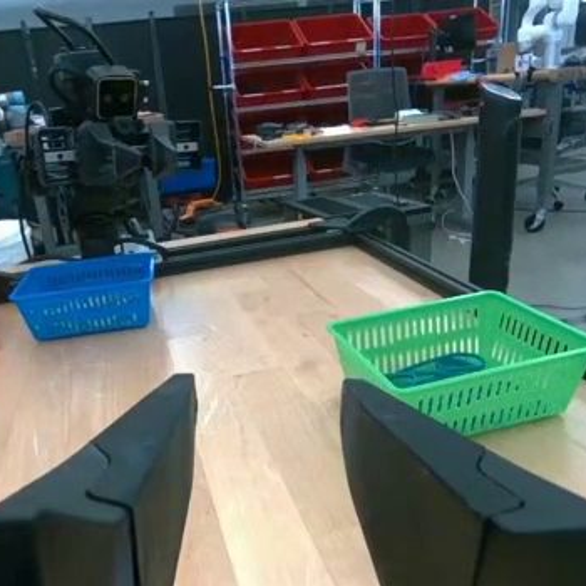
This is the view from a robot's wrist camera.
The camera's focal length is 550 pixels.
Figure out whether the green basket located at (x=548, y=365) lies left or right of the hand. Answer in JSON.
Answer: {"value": "right"}
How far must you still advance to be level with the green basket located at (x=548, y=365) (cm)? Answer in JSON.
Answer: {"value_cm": 21.0}
